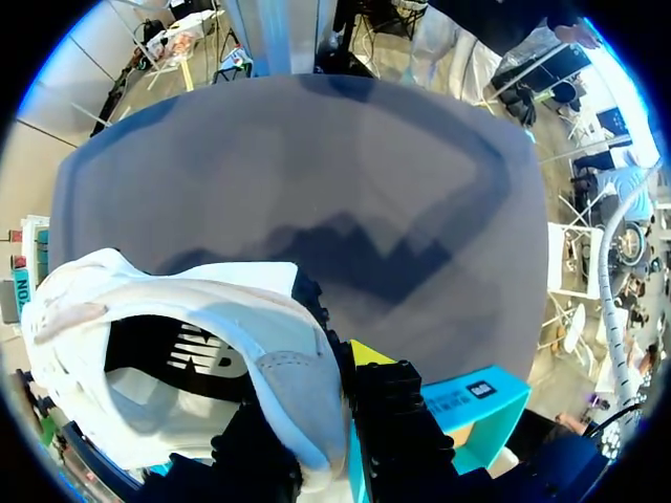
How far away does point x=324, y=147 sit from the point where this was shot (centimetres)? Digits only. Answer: 34.4
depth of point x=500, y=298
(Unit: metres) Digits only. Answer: 0.390
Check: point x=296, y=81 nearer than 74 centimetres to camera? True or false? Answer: true
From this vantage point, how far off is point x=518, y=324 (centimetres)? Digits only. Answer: 40.0
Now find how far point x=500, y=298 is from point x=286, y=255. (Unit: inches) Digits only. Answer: 18.2
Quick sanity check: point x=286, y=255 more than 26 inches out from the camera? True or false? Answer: false
